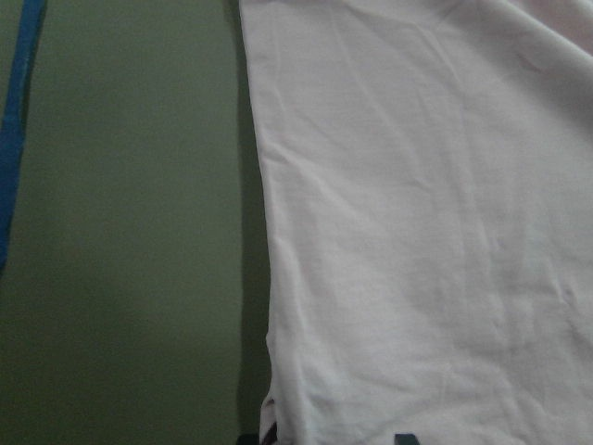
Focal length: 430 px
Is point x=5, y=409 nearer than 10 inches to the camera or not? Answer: Yes
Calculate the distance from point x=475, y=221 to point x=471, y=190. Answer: 0.6 inches
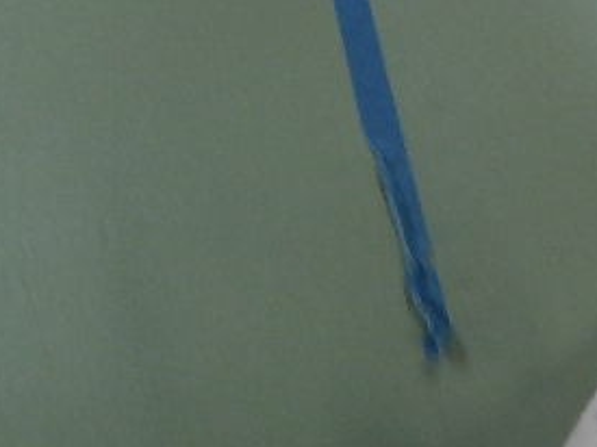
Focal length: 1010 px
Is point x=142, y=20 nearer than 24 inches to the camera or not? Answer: Yes
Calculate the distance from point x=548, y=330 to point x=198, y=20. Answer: 5.8 inches
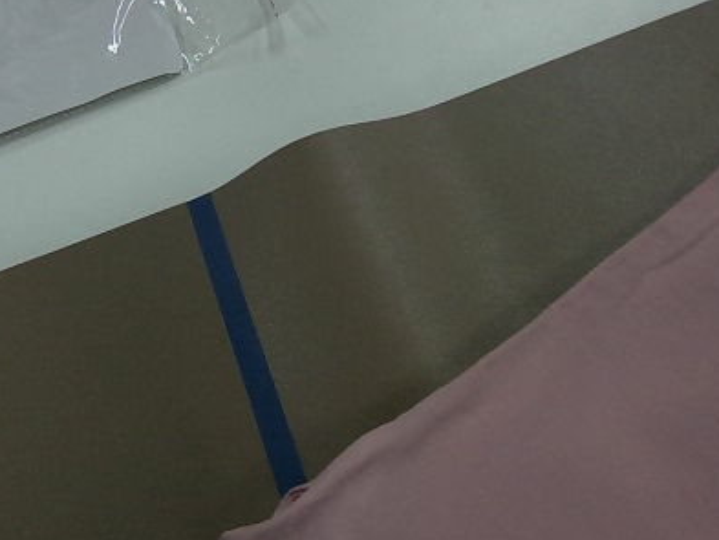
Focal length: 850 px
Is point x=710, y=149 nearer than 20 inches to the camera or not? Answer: Yes
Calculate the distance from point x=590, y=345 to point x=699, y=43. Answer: 5.4 inches
